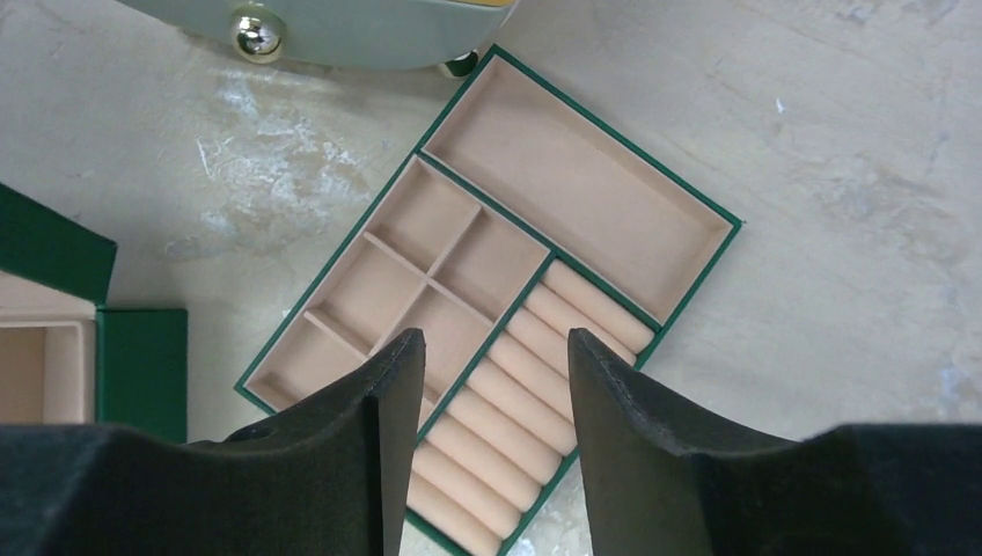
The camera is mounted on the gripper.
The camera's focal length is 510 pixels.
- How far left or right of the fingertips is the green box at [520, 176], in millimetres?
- 12 mm to the right.
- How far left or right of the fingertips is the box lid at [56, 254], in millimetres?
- 168 mm to the left.
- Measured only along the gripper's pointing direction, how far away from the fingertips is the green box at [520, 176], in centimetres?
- Approximately 13.3 cm.
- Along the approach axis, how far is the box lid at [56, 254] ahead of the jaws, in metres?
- Approximately 0.047 m.
